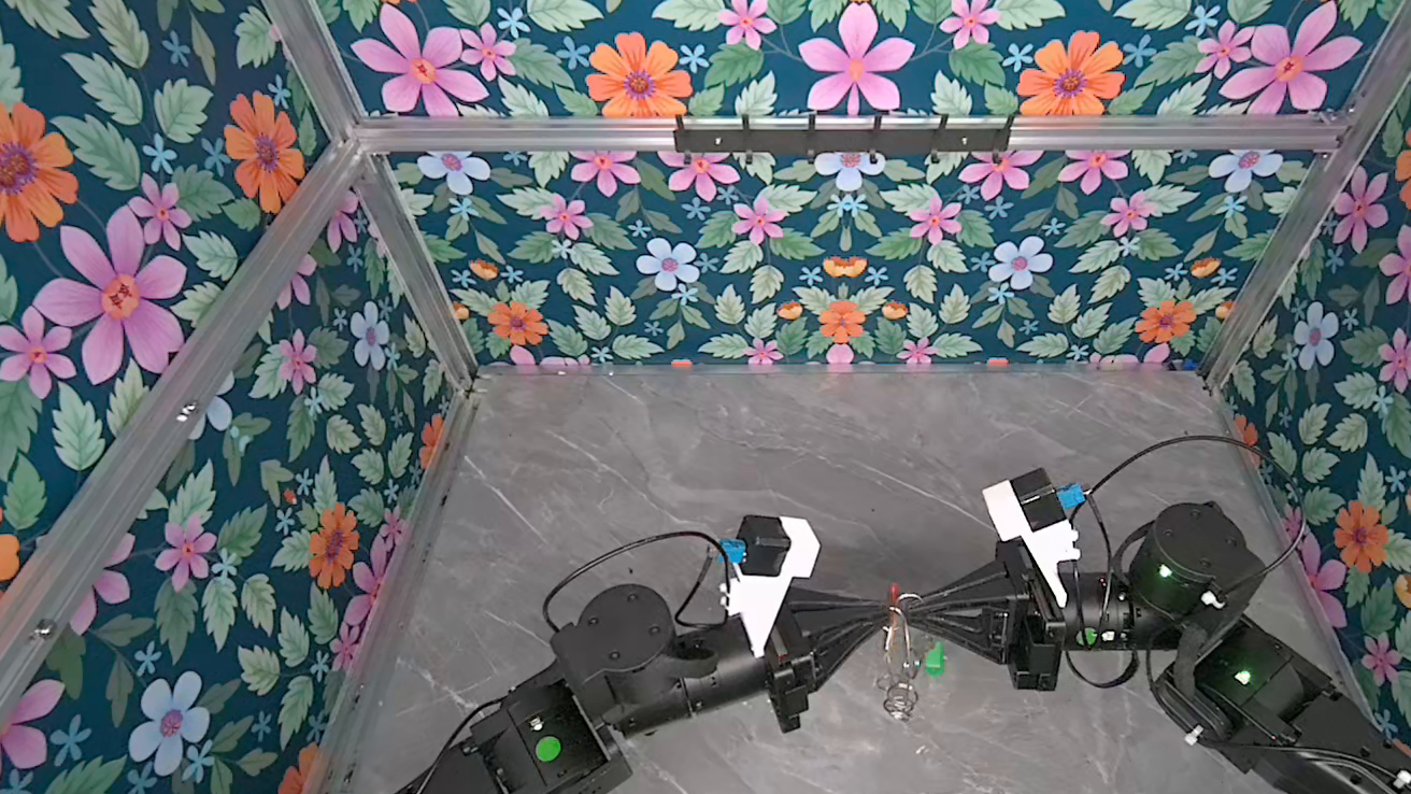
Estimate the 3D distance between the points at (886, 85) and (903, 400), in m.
0.455
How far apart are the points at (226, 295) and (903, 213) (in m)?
0.774
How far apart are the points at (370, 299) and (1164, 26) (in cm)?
101.5
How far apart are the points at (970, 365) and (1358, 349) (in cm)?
50.6
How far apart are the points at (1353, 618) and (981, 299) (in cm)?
63.1
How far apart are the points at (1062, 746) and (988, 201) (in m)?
0.681
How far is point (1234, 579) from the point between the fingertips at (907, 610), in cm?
21.7
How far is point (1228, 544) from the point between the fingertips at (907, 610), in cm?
21.9
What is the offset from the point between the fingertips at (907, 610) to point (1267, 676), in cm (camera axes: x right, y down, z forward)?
23.0, 3.0, -6.4
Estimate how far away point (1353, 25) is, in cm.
87.1
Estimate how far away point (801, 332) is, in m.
1.223
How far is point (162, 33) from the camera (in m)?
0.698
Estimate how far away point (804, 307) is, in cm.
117.6
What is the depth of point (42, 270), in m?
0.595
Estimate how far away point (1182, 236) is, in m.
1.092
